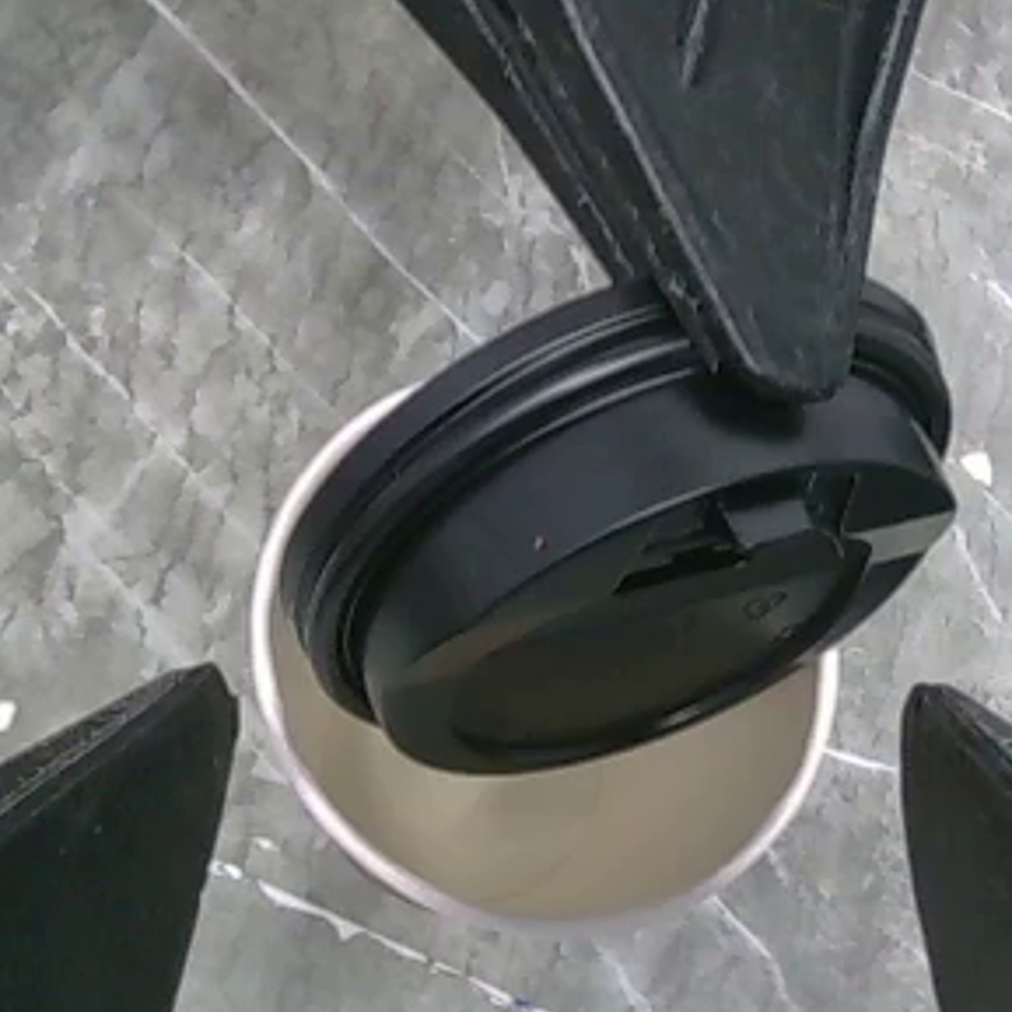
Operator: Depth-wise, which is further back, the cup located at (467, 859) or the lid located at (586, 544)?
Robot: The cup, it's more distant.
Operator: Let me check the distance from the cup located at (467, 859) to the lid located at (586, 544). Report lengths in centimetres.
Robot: Roughly 7.2 centimetres in a straight line.
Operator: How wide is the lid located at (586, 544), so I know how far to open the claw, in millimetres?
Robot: Something like 81 millimetres.
